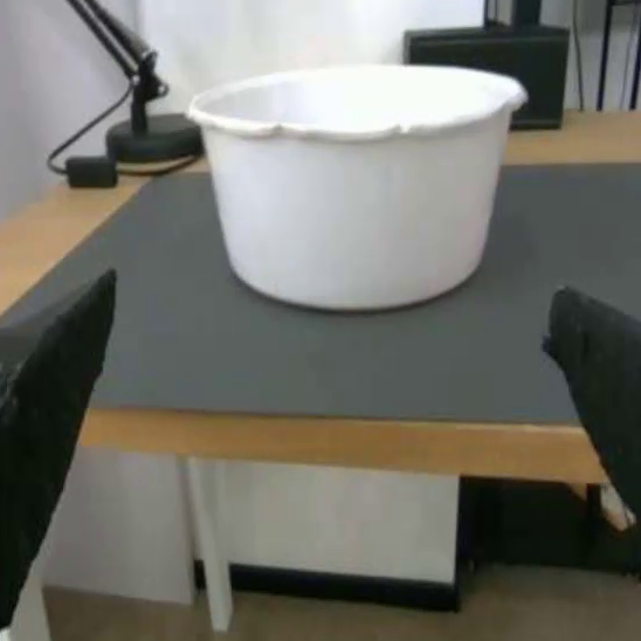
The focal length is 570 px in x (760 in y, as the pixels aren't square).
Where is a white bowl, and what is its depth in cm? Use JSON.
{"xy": [356, 172], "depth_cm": 33.3}
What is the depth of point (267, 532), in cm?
120.0
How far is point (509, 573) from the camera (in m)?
1.232
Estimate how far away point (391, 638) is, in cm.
114.2
